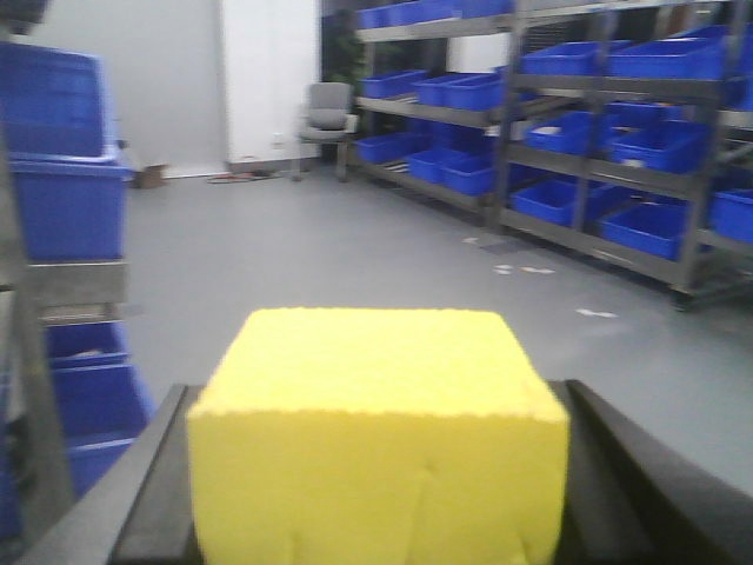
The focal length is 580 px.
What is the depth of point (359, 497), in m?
0.07
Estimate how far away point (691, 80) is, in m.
2.42
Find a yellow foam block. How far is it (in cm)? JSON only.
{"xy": [374, 436], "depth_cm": 7.3}
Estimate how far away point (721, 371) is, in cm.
200.7
